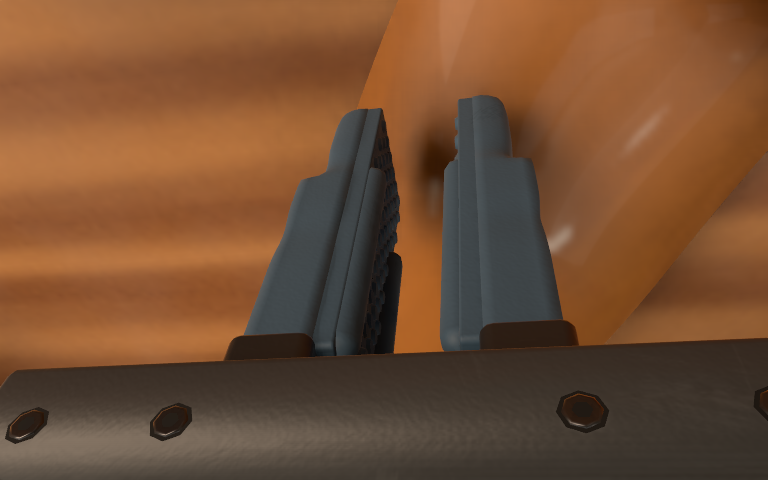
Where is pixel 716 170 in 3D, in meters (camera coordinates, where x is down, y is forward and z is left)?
(-0.018, 0.163, -0.088)

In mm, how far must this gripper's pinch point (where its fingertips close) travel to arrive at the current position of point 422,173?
14

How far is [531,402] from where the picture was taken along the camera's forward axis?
6.1cm

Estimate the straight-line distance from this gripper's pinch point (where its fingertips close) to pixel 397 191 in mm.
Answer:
13

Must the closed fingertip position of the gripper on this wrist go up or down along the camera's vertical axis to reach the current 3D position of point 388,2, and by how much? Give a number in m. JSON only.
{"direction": "up", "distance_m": 0.040}

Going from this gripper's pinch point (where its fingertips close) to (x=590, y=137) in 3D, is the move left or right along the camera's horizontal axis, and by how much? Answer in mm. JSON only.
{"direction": "right", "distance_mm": 40}

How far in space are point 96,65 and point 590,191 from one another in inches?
5.58

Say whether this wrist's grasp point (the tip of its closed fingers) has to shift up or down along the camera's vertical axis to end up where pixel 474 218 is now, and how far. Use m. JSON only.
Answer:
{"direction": "down", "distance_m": 0.018}

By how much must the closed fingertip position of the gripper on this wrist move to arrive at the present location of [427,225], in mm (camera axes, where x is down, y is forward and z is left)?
(17, 21, -2)

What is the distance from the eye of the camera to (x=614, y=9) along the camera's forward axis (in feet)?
0.447

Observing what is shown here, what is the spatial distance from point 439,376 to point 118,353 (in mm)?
226

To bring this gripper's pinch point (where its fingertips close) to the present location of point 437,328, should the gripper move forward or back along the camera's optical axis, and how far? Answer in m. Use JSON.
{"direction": "forward", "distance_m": 0.042}

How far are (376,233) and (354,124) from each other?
0.125ft

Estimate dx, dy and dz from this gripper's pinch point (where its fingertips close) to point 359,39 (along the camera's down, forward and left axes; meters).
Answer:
(-0.032, 0.013, 0.017)

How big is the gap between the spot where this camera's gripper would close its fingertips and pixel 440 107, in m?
0.014

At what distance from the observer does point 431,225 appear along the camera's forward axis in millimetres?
172

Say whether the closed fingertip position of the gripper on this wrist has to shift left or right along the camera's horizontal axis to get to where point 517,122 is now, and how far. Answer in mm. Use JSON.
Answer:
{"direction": "right", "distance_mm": 22}

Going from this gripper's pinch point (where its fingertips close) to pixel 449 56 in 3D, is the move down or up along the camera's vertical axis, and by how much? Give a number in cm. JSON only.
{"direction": "up", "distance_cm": 2.4}

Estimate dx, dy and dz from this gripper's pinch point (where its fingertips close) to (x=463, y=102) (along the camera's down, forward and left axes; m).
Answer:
(-0.010, -0.012, -0.007)

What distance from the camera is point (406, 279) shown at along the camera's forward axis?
0.186 m
